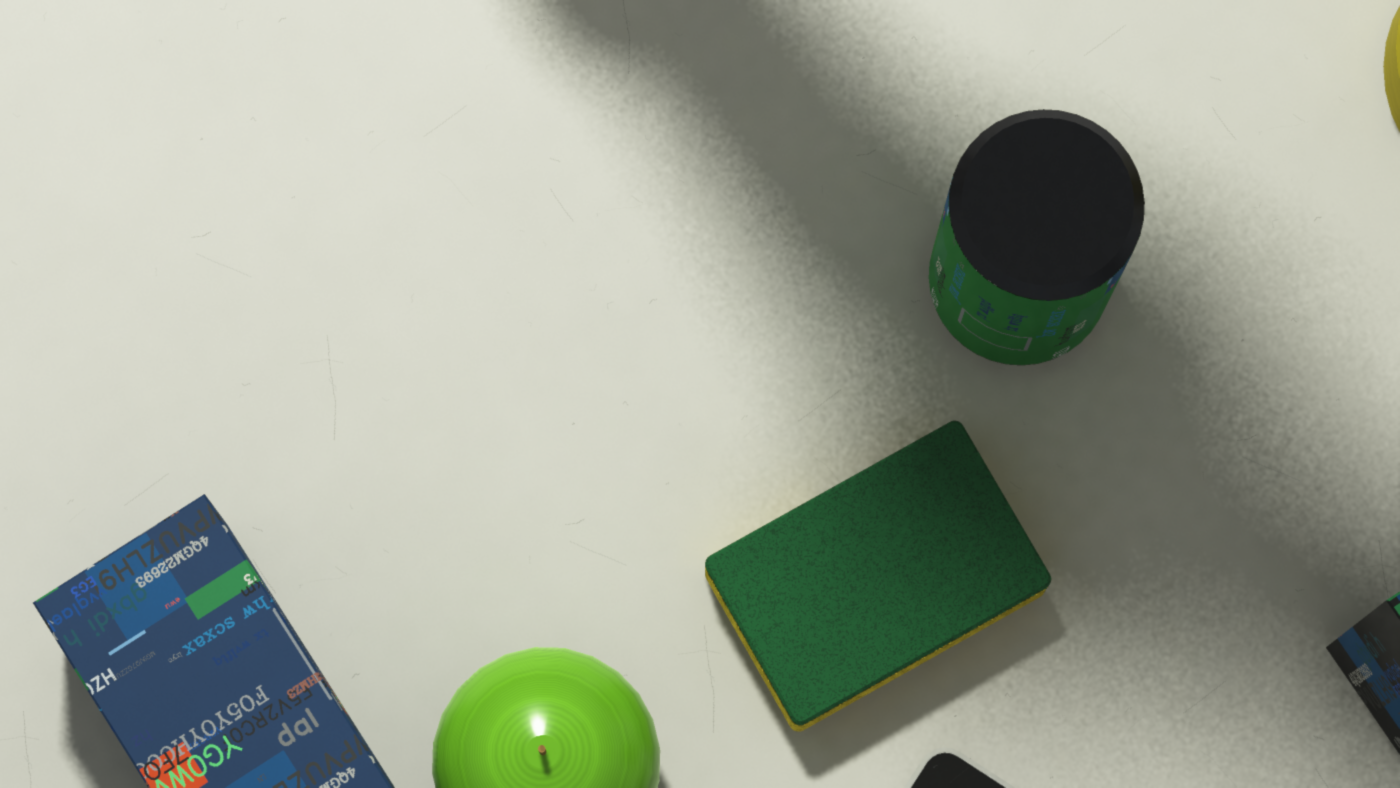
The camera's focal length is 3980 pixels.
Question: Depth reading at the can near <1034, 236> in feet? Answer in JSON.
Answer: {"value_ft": 4.4}

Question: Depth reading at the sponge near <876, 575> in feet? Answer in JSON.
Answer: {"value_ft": 4.6}

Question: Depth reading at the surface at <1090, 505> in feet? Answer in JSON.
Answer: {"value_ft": 4.7}

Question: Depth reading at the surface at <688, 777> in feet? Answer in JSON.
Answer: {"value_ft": 4.7}

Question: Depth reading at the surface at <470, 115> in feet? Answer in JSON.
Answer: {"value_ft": 4.8}

